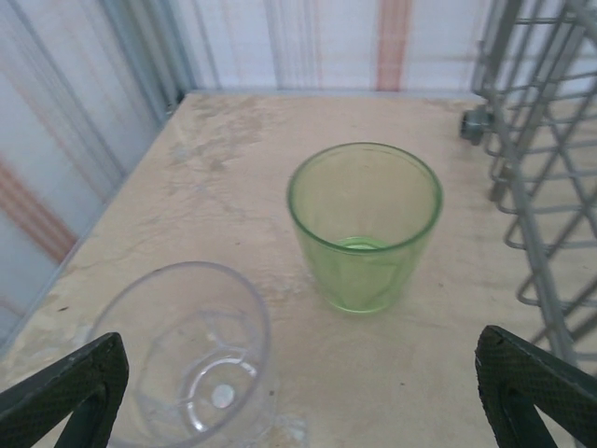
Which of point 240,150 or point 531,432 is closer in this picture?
point 531,432

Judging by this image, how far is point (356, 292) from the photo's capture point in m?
0.21

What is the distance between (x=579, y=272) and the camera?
249 mm

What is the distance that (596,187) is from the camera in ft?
0.96

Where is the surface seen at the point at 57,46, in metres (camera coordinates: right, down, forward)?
(-0.225, -0.166, 0.340)

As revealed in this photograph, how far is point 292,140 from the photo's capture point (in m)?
0.38

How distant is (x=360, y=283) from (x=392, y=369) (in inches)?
2.59

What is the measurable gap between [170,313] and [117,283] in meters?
0.11

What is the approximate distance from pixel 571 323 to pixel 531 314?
2.2cm

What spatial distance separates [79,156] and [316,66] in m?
0.29

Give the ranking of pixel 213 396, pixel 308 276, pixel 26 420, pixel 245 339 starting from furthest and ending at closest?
1. pixel 308 276
2. pixel 245 339
3. pixel 213 396
4. pixel 26 420

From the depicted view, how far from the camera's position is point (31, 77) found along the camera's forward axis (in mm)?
319

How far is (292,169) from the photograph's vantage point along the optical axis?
353 mm

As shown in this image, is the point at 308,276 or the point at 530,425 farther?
the point at 308,276

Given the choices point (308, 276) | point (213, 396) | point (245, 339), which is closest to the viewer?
point (213, 396)

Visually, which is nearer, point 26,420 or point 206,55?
point 26,420

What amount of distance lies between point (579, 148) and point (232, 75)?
39.7 cm

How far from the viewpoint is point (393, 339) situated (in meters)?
0.24

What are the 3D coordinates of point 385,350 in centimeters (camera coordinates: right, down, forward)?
(5.8, 8.2, 23.2)

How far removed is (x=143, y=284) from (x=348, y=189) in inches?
5.57

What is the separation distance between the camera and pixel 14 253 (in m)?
0.32

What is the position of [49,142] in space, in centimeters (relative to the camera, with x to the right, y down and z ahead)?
(-23.4, -7.6, 34.4)

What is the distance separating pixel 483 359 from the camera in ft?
0.29
